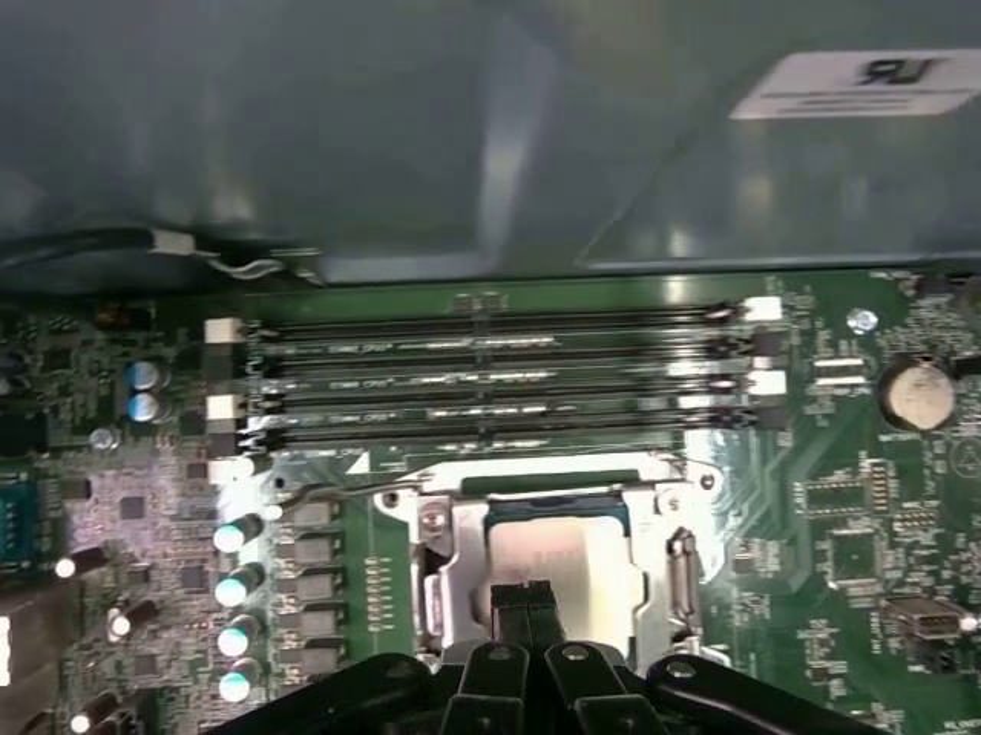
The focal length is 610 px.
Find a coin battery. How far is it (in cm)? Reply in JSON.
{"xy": [918, 392], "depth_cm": 18.1}
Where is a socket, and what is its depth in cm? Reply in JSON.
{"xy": [560, 570], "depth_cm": 17.2}
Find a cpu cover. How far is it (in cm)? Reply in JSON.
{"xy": [446, 529], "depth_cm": 17.5}
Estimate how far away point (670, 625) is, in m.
0.18
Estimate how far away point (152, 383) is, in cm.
16.8
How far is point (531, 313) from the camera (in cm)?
18.0
